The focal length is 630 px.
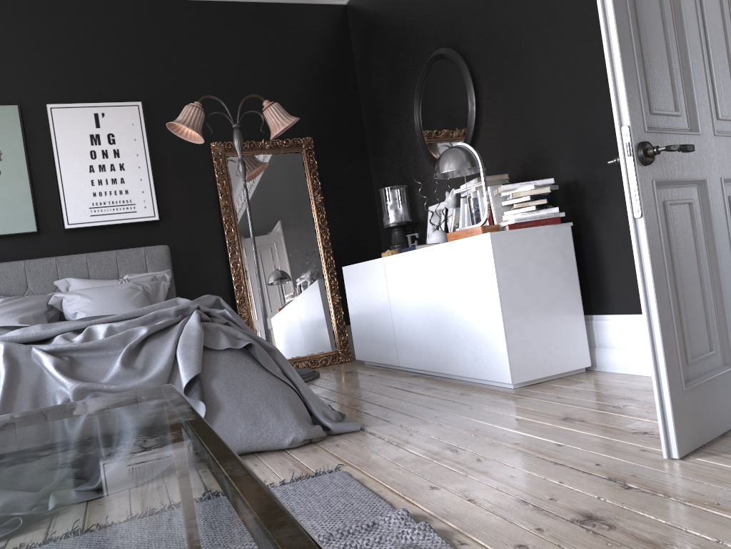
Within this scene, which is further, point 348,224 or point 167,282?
point 348,224

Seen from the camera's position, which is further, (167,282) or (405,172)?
(405,172)

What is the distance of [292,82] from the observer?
6.15m

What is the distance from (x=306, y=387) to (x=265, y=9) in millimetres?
4308

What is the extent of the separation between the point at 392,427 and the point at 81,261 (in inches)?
134

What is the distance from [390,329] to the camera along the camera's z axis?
16.0ft

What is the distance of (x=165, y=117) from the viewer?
18.7 feet

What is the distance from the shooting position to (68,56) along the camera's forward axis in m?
5.42

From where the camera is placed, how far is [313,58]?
6.25 metres

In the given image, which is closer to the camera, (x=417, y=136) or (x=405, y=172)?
(x=417, y=136)

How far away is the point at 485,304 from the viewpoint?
3599mm

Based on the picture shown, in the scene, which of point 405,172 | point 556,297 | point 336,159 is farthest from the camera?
point 336,159

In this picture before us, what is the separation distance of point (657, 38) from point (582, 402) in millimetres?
1624

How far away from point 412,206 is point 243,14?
247 cm

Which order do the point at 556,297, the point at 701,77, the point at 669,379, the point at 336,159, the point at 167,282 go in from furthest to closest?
the point at 336,159 → the point at 167,282 → the point at 556,297 → the point at 701,77 → the point at 669,379

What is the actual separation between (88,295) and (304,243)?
2002 millimetres

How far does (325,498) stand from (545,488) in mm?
726

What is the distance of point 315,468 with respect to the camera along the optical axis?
2.55m

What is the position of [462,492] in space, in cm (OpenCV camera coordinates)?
(31, 66, 203)

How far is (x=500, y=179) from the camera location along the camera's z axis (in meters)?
4.08

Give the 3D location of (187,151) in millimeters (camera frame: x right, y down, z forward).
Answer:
(-1618, -1227, 5750)

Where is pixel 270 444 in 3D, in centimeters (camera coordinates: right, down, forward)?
(-43, 72, 288)

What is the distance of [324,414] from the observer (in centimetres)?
333
